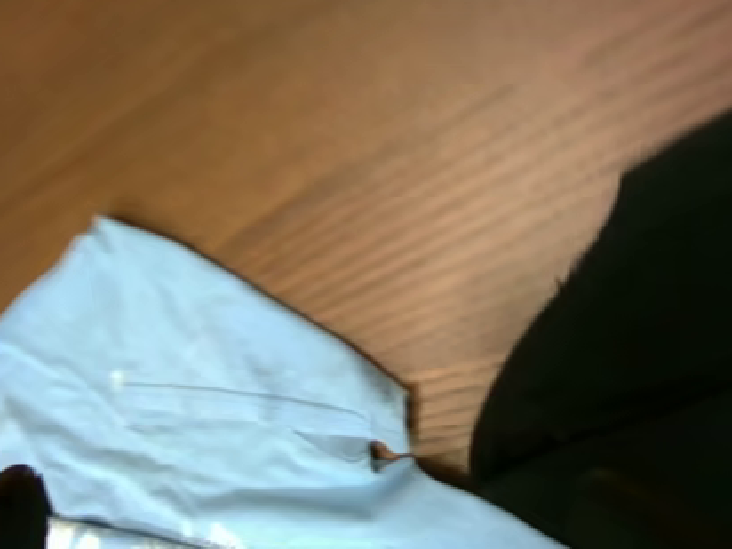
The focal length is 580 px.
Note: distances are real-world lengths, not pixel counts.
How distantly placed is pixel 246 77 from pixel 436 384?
205mm

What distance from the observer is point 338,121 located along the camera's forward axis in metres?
0.317

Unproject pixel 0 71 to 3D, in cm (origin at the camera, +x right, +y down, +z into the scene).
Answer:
(-26.8, -14.9, 39.9)

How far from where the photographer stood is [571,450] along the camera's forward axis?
282mm

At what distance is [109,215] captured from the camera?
14.63 inches

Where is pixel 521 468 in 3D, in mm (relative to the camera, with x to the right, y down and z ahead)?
(76, 95, 289)

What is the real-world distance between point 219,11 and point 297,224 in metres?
0.137

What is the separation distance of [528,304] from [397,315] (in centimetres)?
6.6

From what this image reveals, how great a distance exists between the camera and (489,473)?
0.296 m

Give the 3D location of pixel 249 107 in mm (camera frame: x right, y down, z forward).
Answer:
(-69, -98, 335)

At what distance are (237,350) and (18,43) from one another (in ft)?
0.911

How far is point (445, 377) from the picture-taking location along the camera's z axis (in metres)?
0.304

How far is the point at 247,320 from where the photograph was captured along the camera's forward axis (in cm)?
33.9

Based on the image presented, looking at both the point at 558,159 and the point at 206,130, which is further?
the point at 206,130

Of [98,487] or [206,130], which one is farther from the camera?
[98,487]

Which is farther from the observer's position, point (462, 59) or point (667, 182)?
point (462, 59)

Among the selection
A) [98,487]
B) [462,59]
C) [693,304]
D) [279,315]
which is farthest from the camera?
[98,487]

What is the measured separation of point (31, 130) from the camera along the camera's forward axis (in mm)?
392

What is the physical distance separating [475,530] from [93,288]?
283mm

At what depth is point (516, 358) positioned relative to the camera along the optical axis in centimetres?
29.1

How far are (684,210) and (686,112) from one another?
0.043m

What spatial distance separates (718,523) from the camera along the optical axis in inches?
10.42

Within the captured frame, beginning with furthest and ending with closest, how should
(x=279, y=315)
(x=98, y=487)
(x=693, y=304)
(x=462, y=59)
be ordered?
(x=98, y=487)
(x=279, y=315)
(x=462, y=59)
(x=693, y=304)
